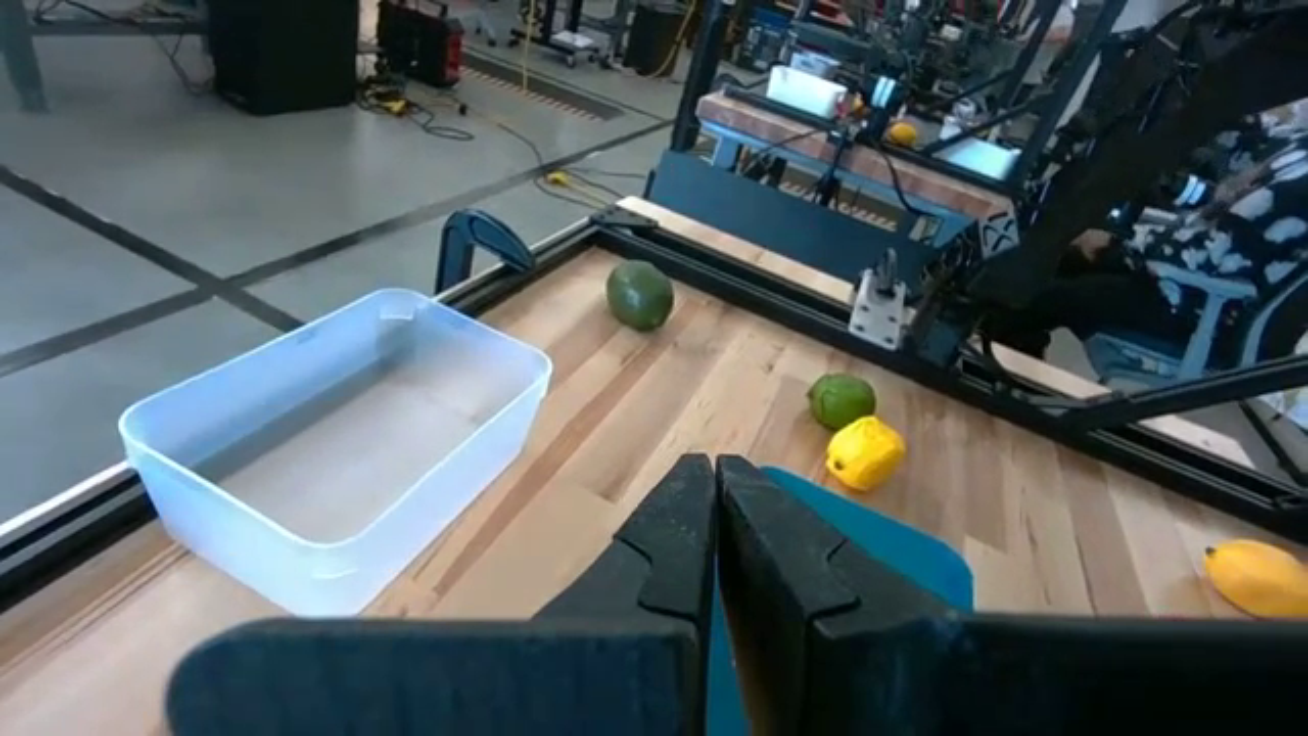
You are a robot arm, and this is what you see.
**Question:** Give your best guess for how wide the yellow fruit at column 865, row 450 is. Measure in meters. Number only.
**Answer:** 0.055

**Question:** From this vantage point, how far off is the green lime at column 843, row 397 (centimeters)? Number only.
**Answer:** 52.7

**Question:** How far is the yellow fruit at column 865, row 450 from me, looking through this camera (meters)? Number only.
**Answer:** 0.464

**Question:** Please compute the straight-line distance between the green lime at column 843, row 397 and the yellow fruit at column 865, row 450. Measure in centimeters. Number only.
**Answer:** 7.3

